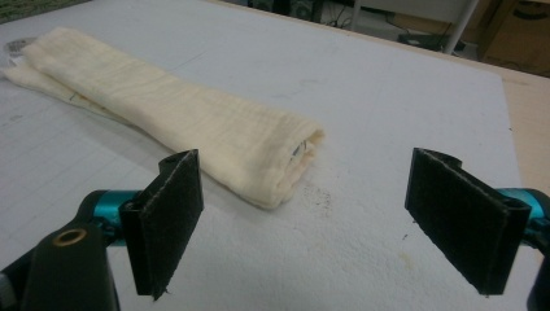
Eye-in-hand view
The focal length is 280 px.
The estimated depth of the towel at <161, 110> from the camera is 207 mm.
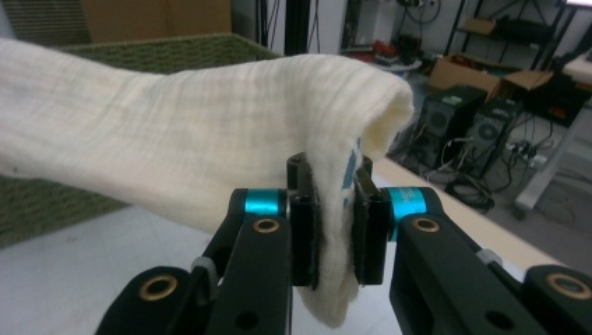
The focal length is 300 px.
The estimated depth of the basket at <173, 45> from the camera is 533 mm.
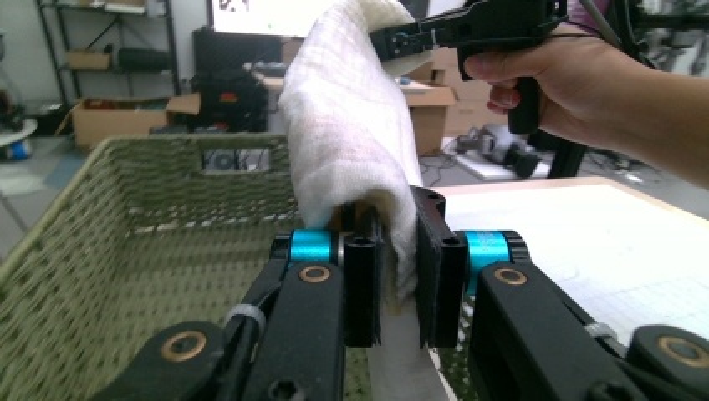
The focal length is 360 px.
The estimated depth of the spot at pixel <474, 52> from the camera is 267 mm.
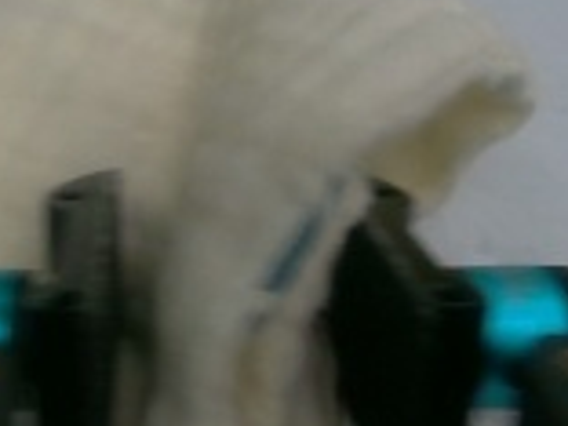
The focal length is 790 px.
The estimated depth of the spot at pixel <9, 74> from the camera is 104 mm.
